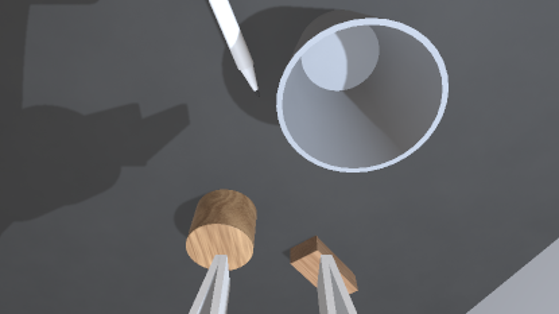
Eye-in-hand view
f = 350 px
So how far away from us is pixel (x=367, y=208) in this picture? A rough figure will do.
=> 337 millimeters
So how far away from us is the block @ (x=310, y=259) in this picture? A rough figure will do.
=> 350 millimeters
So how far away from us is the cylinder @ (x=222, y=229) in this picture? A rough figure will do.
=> 294 millimeters
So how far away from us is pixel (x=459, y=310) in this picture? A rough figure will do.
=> 426 millimeters
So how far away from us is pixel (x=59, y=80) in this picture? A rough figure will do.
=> 266 millimeters
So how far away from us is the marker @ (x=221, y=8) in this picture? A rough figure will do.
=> 222 millimeters
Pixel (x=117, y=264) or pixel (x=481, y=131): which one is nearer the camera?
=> pixel (x=481, y=131)
